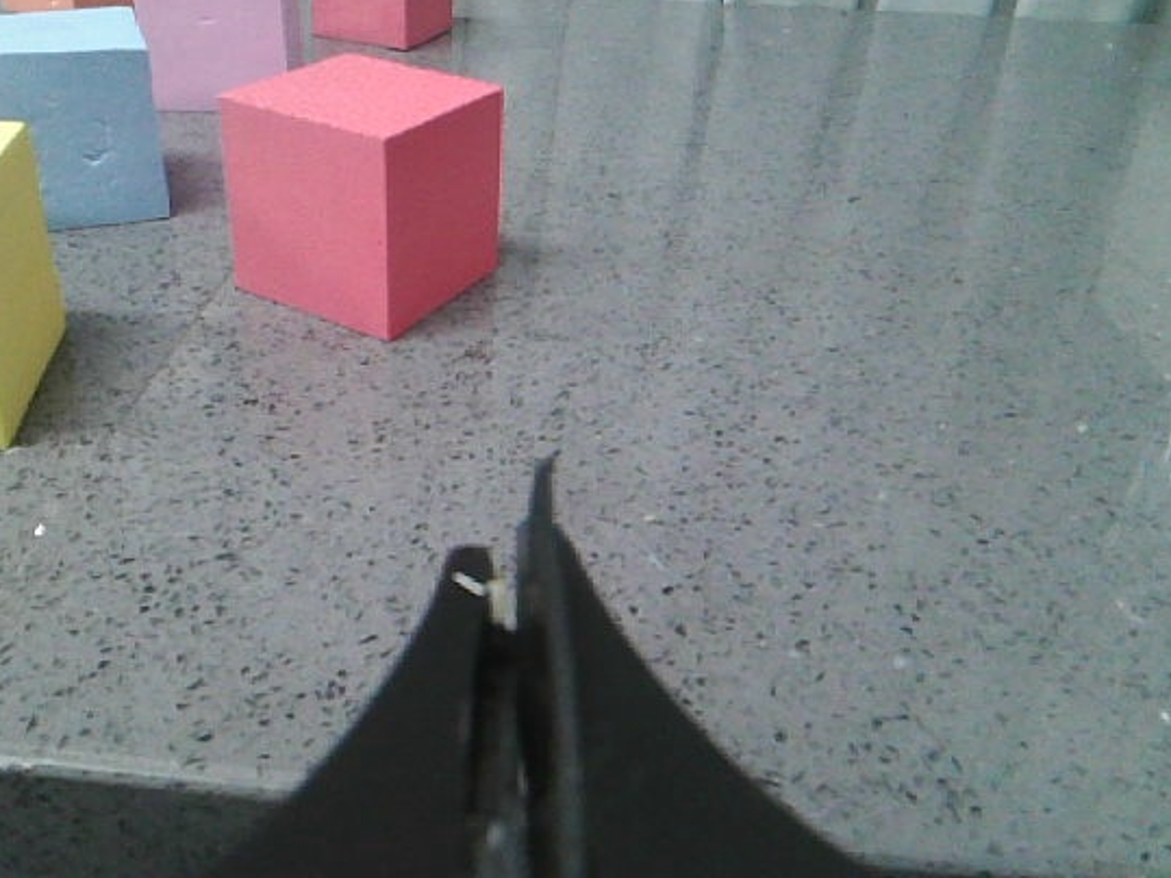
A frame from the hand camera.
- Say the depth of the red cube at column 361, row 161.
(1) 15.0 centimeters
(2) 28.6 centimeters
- (2)
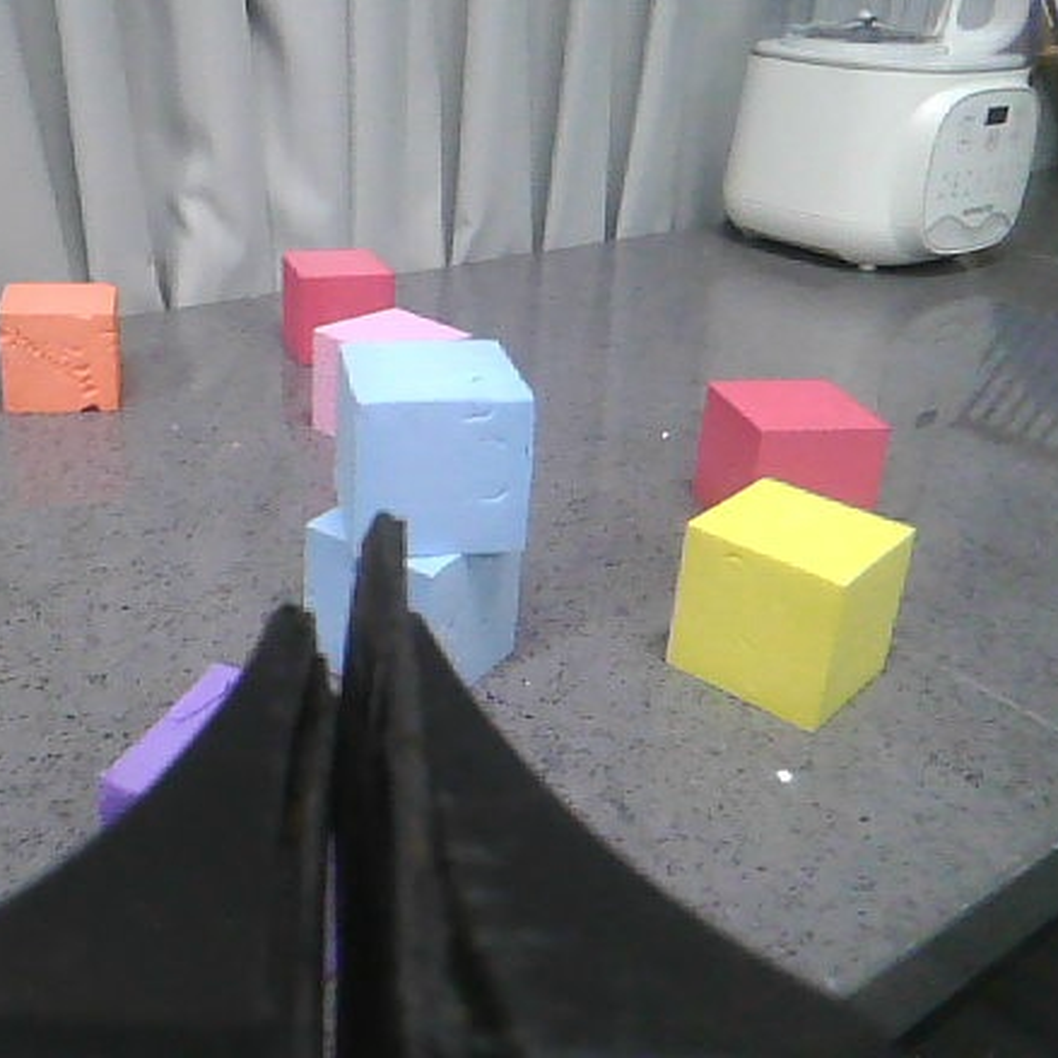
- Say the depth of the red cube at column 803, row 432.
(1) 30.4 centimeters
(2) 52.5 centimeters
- (2)
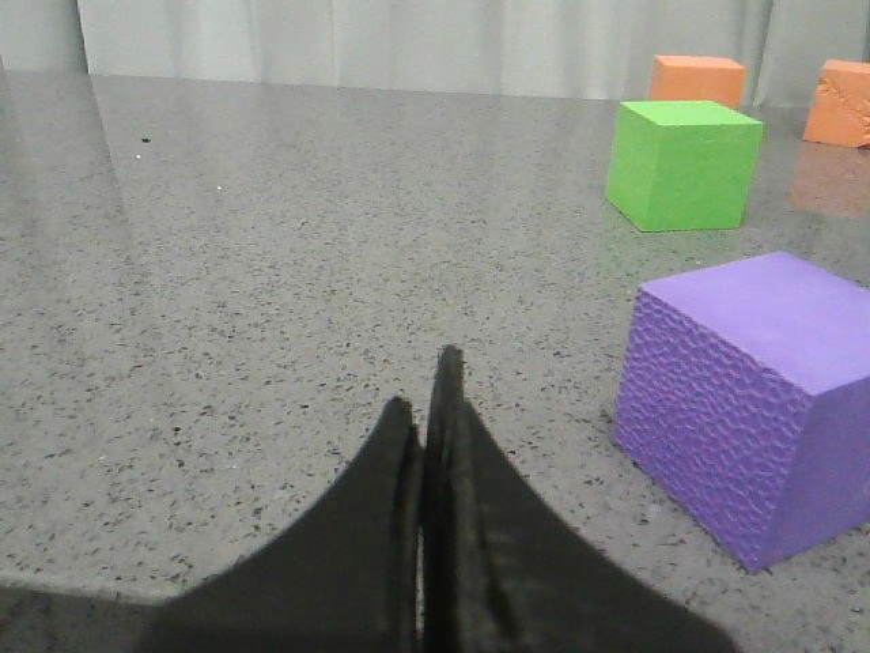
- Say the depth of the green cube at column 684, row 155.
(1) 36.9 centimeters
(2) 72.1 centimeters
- (1)
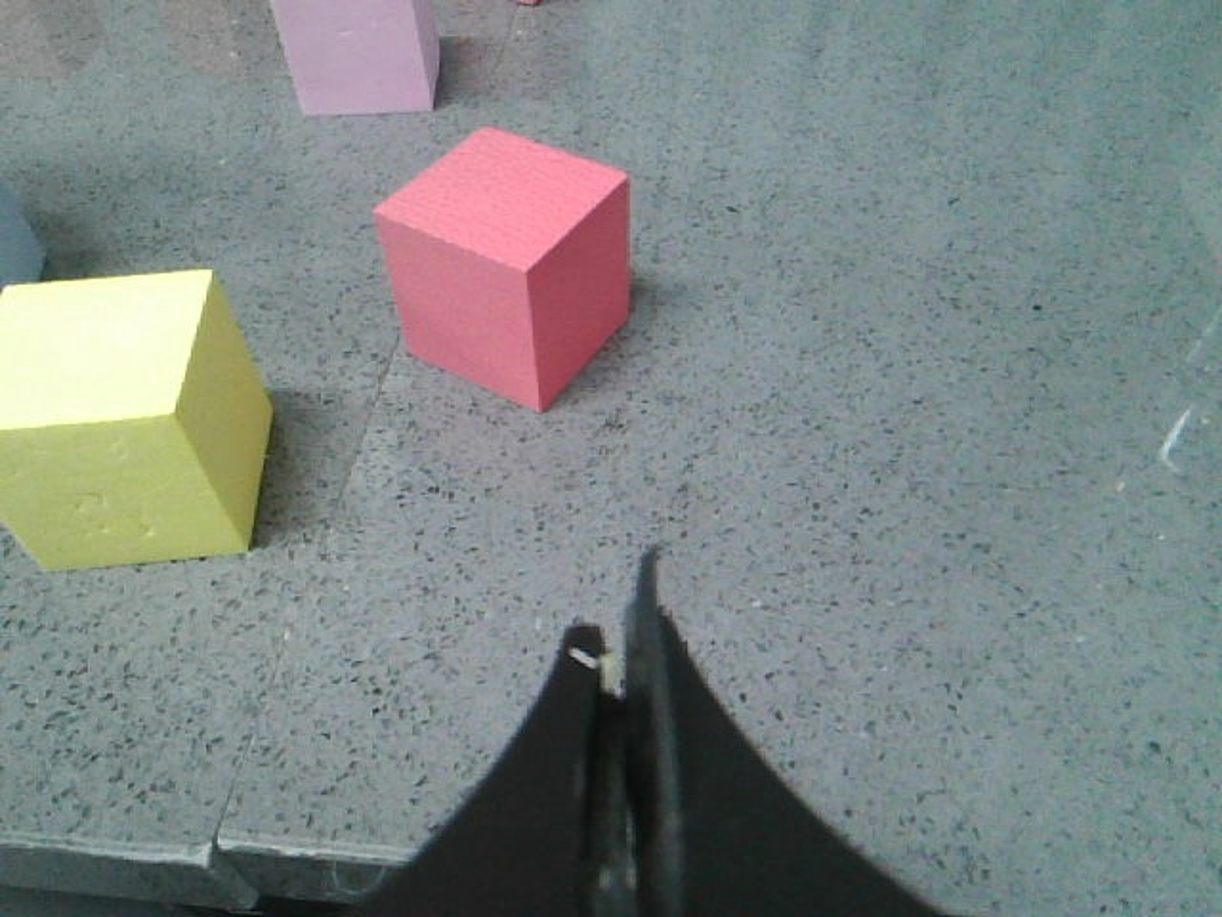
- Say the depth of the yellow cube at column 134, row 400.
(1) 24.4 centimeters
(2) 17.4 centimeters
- (1)
